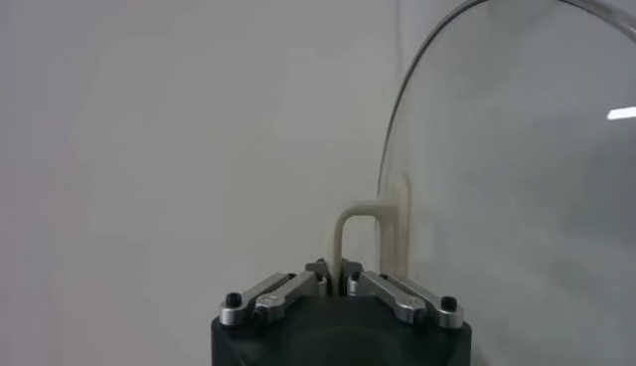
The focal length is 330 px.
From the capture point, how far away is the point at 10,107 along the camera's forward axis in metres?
0.542

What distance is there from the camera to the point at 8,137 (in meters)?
0.543

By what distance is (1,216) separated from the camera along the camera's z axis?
1.803 ft

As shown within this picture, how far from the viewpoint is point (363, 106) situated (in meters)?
0.531

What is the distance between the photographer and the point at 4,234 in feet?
1.806
